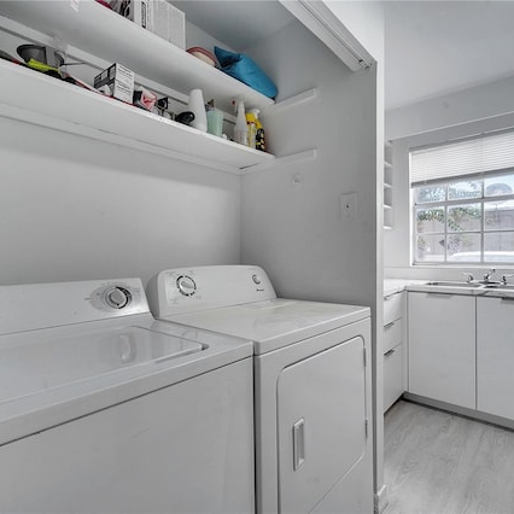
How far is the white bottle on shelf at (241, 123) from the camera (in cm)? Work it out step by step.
Endpoints: (241, 100), (241, 144)
Actual size ≈ 25.4 cm
Apparent size = 144 − 100 = 44 px
Focal length ≈ 320 px
Depth = focal length × actual size / apparent size = 320 × 25.4 / 44 = 184.7 cm
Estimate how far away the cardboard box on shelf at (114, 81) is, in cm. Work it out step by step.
Endpoints: (93, 83), (135, 83)
Actual size ≈ 16.6 cm
Apparent size = 135 − 93 = 42 px
Depth = focal length × actual size / apparent size = 320 × 16.6 / 42 = 126.5 cm
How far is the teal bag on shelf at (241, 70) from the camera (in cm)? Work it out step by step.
Endpoints: (213, 52), (277, 88)
Actual size ≈ 41.8 cm
Apparent size = √((277 − 213)² + (88 − 52)²) = 73 px
Depth = focal length × actual size / apparent size = 320 × 41.8 / 73 = 183.2 cm
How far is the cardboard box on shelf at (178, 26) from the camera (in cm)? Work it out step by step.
Endpoints: (176, 7), (177, 47)
Actual size ≈ 17.9 cm
Apparent size = √((177 − 176)² + (47 − 7)²) = 40 px
Depth = focal length × actual size / apparent size = 320 × 17.9 / 40 = 143.2 cm
